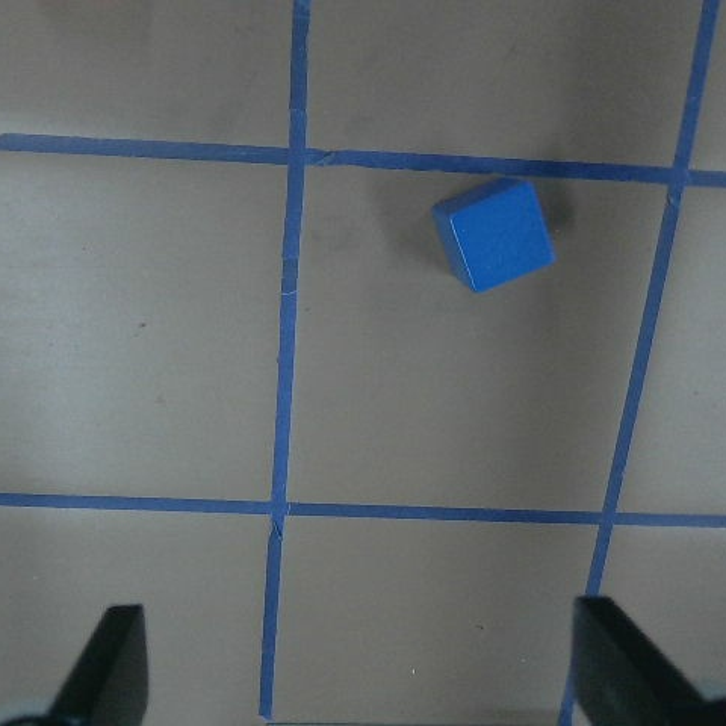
### Move the end effector until it points at the blue block at pixel (492, 230) — how far in each direction, sideways and vertical (centimeters)? Tell me briefly.
Shift 9.2 cm to the right and 10.5 cm up.

### Tool tip moves 60 cm along its heading. Still short of the blue block at pixel (492, 230) afterwards? Return a boolean.
False

